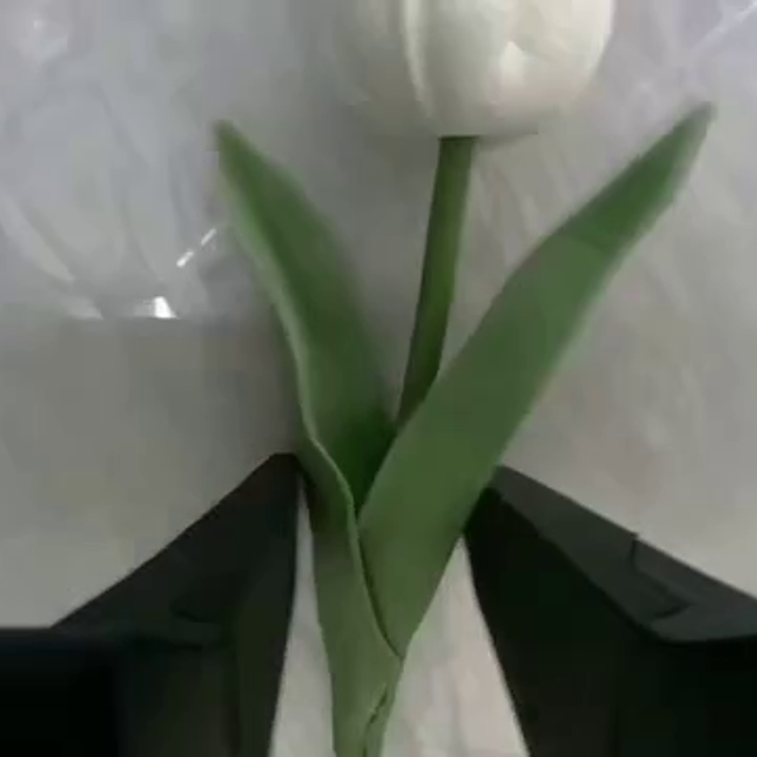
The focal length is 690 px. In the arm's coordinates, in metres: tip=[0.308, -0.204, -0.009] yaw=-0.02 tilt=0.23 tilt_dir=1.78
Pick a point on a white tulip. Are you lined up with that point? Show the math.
White tulip: at (474, 51)
Going straight down, the gripper lands at: (400, 492)
Error right in the picture ≈ 0.009 m
Error up in the picture ≈ 0.062 m
Picture right, in the arm's axes = (cos(yaw), sin(yaw)) = (cos(-0.02), sin(-0.02)) = (1.000, -0.020)
Picture up, in the arm's axes = (-sin(yaw), cos(yaw)) = (0.020, 1.000)
Move = error right × picture right + error up × picture up = 0.009 × (1.000, -0.020) + 0.062 × (0.020, 1.000) = (0.010, 0.062) m
New position = tip + move = (0.308, -0.204) + (0.010, 0.062) = (0.318, -0.142) m
Length of the move = √(0.010² + 0.062²) = 0.063 m
Lined up (within 0.02 m)? 0.063 ≥ 0.02, so no
